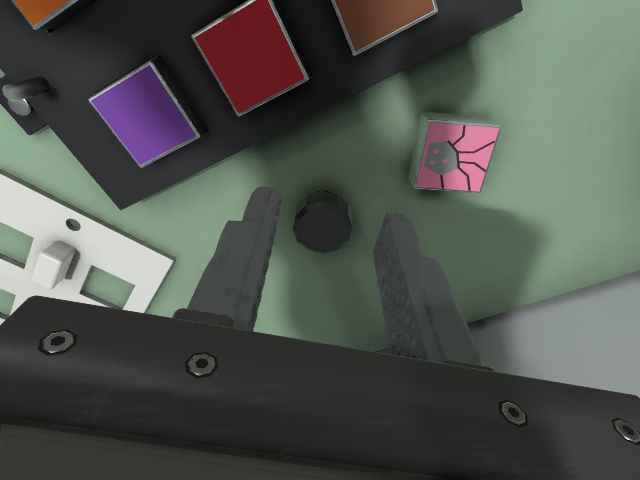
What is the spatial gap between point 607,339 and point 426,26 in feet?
0.59

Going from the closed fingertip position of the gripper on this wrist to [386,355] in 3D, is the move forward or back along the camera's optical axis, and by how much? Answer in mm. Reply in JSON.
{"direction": "back", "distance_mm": 85}

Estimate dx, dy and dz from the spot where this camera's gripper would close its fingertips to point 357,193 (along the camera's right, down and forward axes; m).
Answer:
(0.015, -0.017, 0.043)

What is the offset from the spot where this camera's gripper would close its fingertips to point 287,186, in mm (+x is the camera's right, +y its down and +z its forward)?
(-20, -20, 42)

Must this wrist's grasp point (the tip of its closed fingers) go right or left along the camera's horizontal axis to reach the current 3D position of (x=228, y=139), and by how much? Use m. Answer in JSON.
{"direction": "left", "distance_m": 0.043}

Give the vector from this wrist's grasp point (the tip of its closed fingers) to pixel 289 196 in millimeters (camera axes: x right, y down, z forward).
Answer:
(-19, -15, 45)

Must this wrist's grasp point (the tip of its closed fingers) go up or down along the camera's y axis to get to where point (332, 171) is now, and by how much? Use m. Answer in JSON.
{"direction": "up", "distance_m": 0.027}

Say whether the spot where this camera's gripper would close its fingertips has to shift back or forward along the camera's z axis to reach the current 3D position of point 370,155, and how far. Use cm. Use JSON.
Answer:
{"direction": "forward", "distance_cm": 3.2}

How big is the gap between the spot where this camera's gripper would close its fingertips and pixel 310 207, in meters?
0.02

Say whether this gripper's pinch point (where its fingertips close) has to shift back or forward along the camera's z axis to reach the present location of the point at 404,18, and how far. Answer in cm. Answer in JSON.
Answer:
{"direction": "back", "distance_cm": 2.0}

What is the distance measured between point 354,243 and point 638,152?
5.56 inches

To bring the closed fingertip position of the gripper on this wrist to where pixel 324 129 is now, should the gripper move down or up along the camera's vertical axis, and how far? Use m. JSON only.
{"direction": "up", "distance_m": 0.045}

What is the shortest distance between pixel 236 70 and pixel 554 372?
8.26 inches

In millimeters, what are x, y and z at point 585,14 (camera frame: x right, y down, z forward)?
(105, -89, 152)

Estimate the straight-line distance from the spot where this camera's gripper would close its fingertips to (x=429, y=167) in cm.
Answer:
5.6

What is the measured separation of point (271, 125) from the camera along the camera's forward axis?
16.3cm

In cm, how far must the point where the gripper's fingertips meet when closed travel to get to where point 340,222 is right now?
2.2

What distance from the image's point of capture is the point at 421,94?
0.556 ft

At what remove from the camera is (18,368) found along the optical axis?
0.168 ft

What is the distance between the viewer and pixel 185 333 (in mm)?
62
